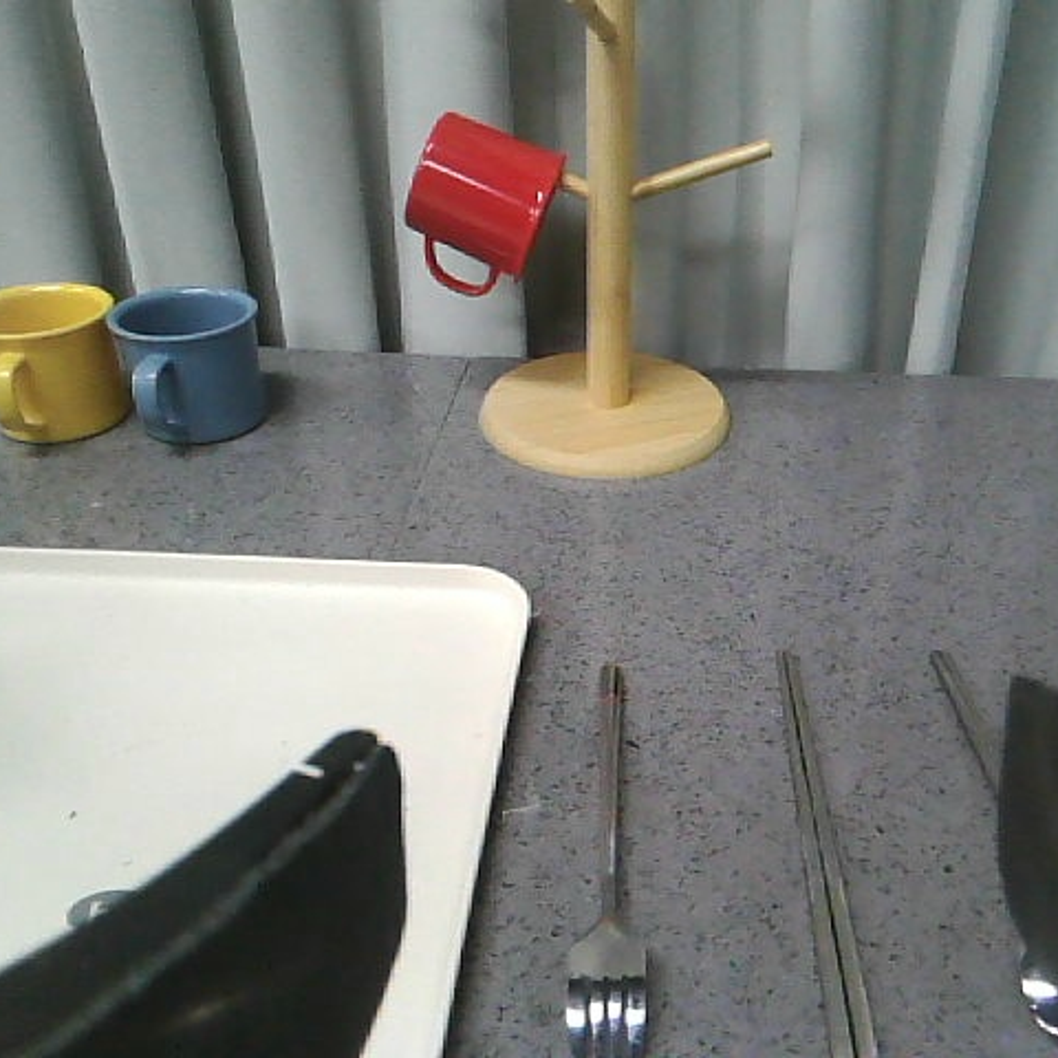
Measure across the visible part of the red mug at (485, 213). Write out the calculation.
Real size ≈ 6.9 cm
Endpoints: (410, 184), (537, 233)
Size in pixels = √((537 − 410)² + (233 − 184)²) = 136 px
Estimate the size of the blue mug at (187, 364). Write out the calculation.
Real size ≈ 9.2 cm
Endpoints: (179, 286), (195, 442)
Size in pixels = √((195 − 179)² + (442 − 286)²) = 157 px
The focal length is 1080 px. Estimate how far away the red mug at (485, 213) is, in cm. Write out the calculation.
Distance = focal length × real size / size in pixels = 1080 × 6.9 / 136 = 54.8 cm
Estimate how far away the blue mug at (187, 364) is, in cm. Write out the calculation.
Distance = focal length × real size / size in pixels = 1080 × 9.2 / 157 = 63.3 cm
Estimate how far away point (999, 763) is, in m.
0.43
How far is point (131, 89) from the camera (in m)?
0.65
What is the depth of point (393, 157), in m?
0.68
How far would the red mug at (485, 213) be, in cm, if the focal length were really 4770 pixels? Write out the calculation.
Distance = focal length × real size / size in pixels = 4770 × 6.9 / 136 = 242.0 cm
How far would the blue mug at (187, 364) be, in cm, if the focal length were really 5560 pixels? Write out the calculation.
Distance = focal length × real size / size in pixels = 5560 × 9.2 / 157 = 325.8 cm
